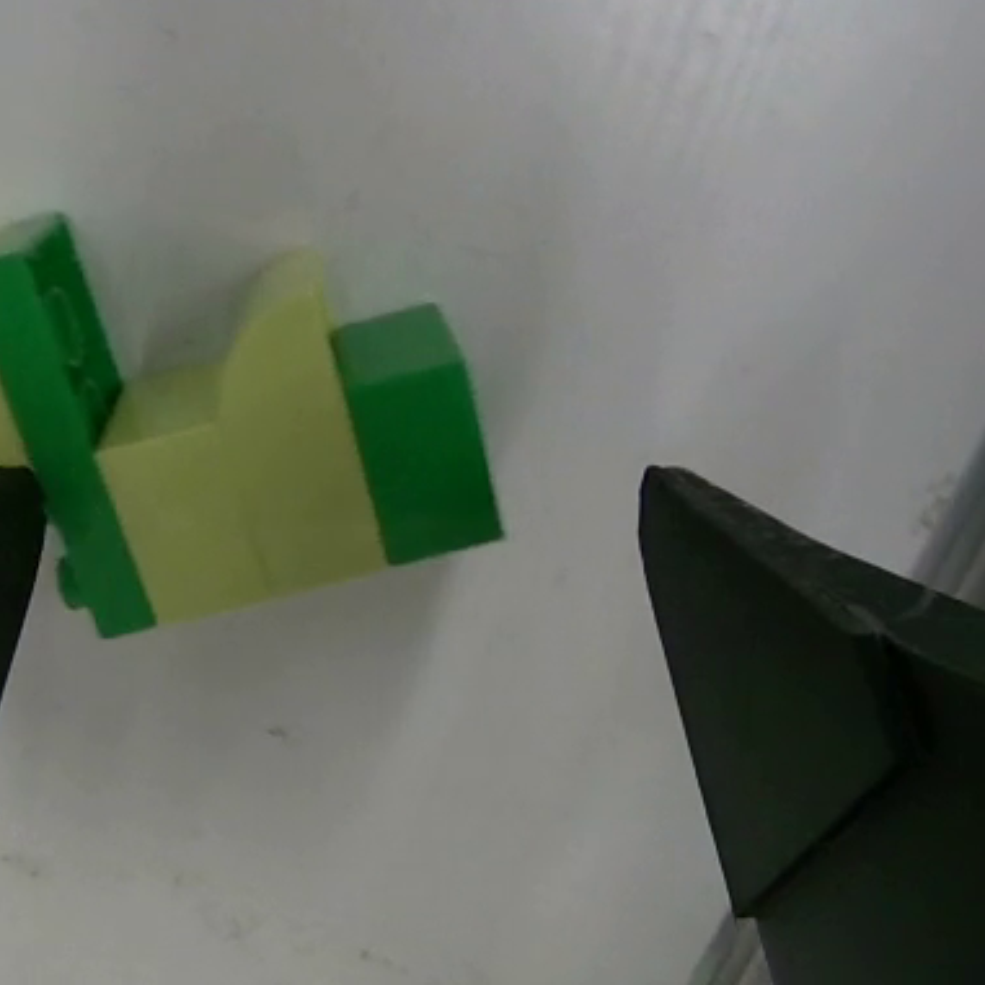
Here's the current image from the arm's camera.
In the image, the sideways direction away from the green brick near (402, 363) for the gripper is left.
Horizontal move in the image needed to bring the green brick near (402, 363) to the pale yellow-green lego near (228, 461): left.
